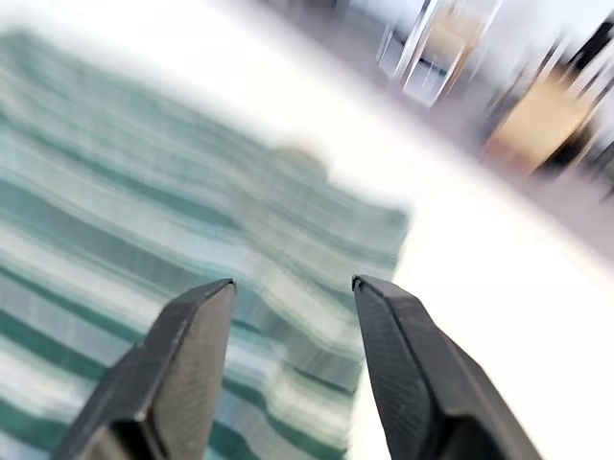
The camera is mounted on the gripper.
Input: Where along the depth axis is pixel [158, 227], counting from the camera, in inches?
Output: The depth is 7.7 inches.
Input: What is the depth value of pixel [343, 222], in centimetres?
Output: Maybe 25.6 centimetres.
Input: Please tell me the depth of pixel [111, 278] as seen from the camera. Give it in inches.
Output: It's about 6.6 inches away.
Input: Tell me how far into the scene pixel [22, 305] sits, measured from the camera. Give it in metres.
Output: It's about 0.144 metres away.
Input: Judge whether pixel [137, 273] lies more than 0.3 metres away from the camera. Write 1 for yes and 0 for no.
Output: 0
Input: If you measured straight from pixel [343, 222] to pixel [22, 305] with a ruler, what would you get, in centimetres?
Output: My estimate is 21.5 centimetres.
